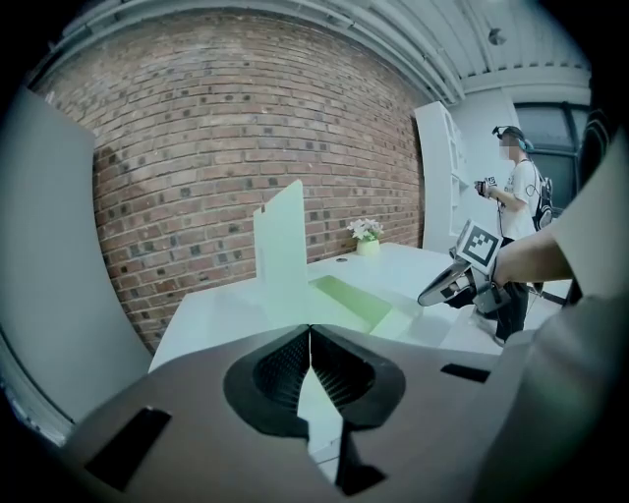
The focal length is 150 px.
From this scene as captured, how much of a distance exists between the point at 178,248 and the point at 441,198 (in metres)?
1.77

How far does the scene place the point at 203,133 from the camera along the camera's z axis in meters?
0.43

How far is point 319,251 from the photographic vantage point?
790 millimetres

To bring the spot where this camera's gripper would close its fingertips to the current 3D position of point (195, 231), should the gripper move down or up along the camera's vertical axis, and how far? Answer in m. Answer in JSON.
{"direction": "up", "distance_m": 0.131}

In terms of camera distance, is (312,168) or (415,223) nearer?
(312,168)

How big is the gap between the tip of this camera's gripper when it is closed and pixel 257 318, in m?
0.34

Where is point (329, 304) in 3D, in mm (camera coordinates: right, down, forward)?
(52, 155, 415)

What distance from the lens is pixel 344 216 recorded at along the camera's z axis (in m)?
0.82

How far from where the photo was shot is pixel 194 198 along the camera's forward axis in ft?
1.56

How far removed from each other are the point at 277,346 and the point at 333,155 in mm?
860

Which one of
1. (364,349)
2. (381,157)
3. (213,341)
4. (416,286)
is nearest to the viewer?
(364,349)

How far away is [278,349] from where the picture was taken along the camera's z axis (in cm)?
6.9

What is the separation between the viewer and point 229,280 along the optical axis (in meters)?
0.60

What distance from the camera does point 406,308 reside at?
0.35 m

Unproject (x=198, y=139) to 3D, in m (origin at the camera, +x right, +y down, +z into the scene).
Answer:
(-0.456, -0.450, 0.423)

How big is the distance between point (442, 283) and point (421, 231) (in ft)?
4.63

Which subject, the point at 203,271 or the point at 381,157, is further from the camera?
the point at 381,157

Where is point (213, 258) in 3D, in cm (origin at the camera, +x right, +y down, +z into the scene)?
(-41.0, 3.4, 55.8)

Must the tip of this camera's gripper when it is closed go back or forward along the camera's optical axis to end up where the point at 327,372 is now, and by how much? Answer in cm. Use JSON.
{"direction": "back", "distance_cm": 2.7}

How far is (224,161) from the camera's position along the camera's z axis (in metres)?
0.50

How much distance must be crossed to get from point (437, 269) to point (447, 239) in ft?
2.69

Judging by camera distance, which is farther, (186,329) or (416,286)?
(416,286)

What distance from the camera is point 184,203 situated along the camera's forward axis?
1.515ft

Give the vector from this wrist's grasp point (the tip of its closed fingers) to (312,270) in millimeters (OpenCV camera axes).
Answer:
(-6, 36, 555)

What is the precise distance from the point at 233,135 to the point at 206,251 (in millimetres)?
503

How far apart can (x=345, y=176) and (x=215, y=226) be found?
2.294 feet

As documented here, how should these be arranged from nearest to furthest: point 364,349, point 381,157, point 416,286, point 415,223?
point 364,349, point 416,286, point 381,157, point 415,223
